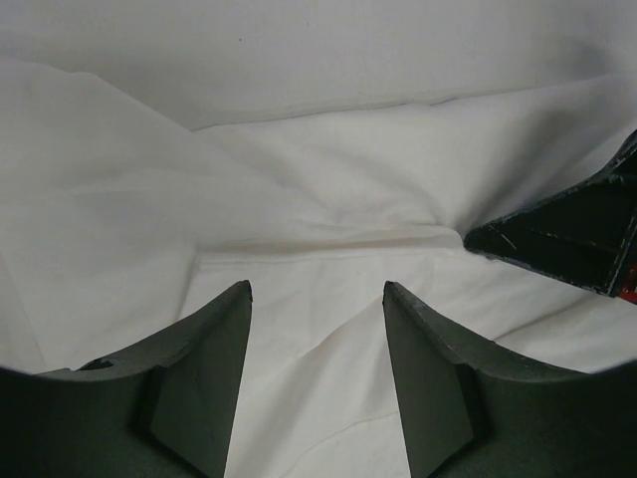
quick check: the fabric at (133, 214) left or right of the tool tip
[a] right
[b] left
b
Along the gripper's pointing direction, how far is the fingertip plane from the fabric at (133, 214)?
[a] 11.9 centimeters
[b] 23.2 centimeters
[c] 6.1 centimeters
c
